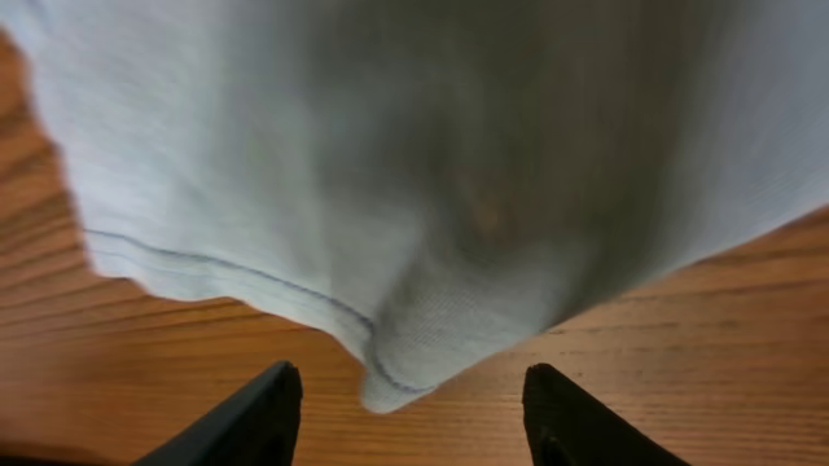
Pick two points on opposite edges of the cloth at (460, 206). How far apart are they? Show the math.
Real span ~ 15.9 cm
Endpoints: (78, 206), (819, 206)
Span in the image = 819 - 78 = 741 px
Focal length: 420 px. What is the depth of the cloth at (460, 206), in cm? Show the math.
Depth = focal length * real span / span in the image = 420 * 15.9 / 741 = 9.0 cm
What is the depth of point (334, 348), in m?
0.130
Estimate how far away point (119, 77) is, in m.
0.086
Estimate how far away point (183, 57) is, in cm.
8.1
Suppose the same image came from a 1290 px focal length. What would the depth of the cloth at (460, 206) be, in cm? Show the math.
Depth = focal length * real span / span in the image = 1290 * 15.9 / 741 = 27.7 cm
